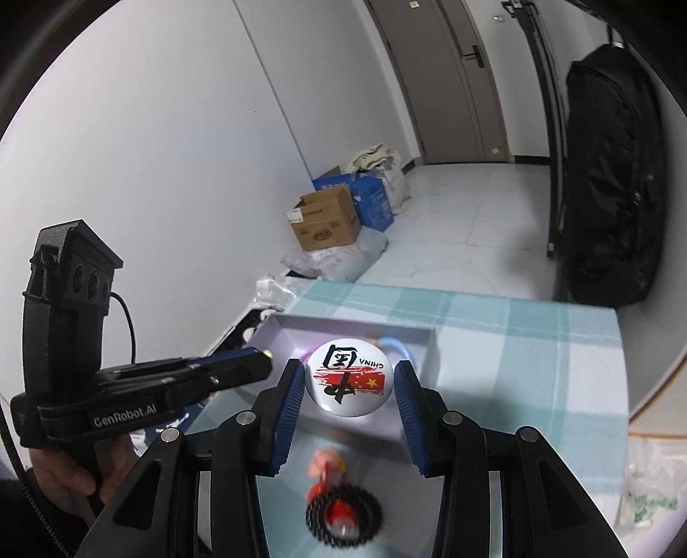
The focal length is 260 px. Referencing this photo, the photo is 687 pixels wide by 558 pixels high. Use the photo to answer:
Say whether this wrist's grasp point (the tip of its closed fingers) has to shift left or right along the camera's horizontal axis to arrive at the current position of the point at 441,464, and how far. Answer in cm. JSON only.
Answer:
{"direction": "right", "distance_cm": 2.5}

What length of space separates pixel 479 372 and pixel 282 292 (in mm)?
935

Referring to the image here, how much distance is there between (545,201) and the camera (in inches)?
45.46

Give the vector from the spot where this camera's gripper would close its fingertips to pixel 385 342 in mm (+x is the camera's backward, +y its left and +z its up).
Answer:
(-100, -30, -2)

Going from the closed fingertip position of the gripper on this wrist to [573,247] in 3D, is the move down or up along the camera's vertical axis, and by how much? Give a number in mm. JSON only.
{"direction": "up", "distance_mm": 126}

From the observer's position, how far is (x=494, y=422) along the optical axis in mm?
177

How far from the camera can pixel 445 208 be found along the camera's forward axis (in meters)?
1.42

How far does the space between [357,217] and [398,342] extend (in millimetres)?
1045

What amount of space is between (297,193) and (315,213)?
0.804 ft

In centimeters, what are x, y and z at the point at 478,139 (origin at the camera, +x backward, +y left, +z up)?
(-177.5, -110.1, 136.3)

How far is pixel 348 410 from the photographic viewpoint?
10.8cm

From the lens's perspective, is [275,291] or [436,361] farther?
[275,291]

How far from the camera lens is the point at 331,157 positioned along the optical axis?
1.38 meters

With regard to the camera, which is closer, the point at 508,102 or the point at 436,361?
the point at 436,361

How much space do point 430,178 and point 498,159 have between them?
695 mm

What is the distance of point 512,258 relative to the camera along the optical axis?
0.92m

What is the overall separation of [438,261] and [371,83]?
63.95 inches

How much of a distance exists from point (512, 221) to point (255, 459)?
1.41 metres

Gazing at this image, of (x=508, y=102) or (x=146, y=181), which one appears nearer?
(x=146, y=181)

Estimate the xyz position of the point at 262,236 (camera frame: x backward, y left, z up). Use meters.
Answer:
(-1.104, 0.385, 0.272)

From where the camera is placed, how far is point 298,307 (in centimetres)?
38.7

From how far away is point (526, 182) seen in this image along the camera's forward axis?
1398 mm

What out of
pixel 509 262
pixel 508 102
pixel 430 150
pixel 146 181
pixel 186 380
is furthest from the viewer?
pixel 430 150

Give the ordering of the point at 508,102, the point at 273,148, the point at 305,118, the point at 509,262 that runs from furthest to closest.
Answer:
the point at 508,102
the point at 305,118
the point at 273,148
the point at 509,262

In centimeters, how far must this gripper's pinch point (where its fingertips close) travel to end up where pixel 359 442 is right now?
11.6

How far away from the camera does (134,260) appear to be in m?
0.67

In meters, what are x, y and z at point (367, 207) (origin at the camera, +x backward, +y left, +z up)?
(-1.249, -0.088, 0.444)
